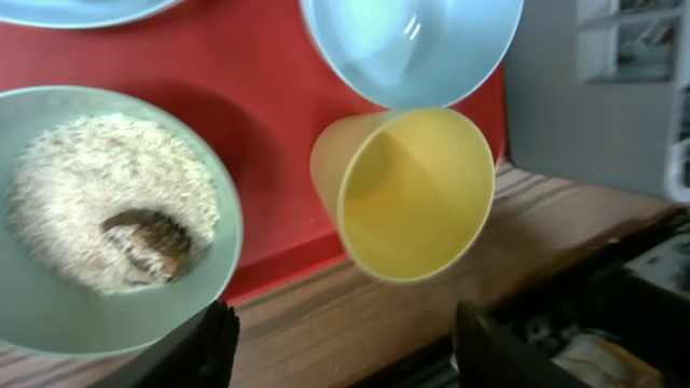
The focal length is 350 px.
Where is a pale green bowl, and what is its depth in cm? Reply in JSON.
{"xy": [32, 314], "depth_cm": 16.6}
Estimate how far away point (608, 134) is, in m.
0.19
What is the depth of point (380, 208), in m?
0.21
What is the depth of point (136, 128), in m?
0.17
